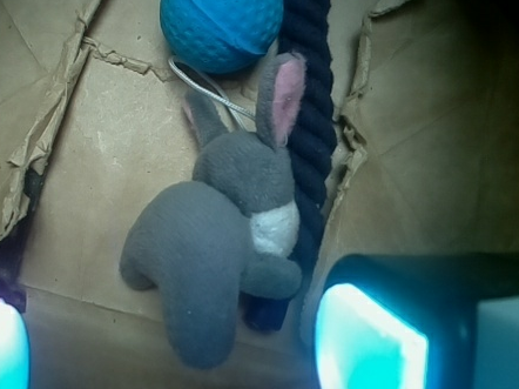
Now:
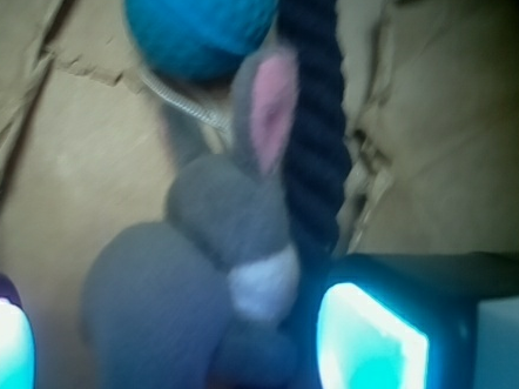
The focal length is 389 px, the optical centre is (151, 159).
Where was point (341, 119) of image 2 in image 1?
[330, 107]
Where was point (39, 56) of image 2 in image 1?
[80, 47]
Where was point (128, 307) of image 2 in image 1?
[186, 237]
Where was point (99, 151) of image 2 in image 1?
[131, 129]
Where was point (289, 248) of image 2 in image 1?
[293, 201]
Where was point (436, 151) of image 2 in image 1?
[399, 135]
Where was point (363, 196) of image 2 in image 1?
[345, 167]
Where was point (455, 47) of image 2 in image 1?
[416, 55]
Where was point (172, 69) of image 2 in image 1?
[200, 64]
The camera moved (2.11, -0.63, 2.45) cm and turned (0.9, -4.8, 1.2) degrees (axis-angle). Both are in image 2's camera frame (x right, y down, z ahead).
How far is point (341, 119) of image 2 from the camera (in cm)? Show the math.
Match in image 1: (330, 107)
Lens distortion: small
With the camera's turn undone = (330, 107) rotated by (-0.9, 4.8, -1.2) degrees = (370, 107)
Parallax in x = 370 - 341 = 29 px
Pixels from centre = 370 - 151 = 219 px
Depth = (focal length × move right - pixels from centre × move ahead) / parallax = (389 × 2.11 - 219 × 2.45) / 29 = (820.79 - 536.55) / 29 = 284.24 / 29 = 9.8 cm
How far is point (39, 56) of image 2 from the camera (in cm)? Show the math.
Match in image 1: (80, 47)
Lens distortion: small
With the camera's turn undone = (80, 47) rotated by (-0.9, 4.8, -1.2) degrees = (111, 56)
Parallax in x = 111 - 39 = 72 px
Pixels from centre = 111 - 151 = -40 px
Depth = (focal length × move right - pixels from centre × move ahead) / parallax = (389 × 2.11 - (-40) × 2.45) / 72 = (820.79 - (-98)) / 72 = 918.79 / 72 = 12.8 cm
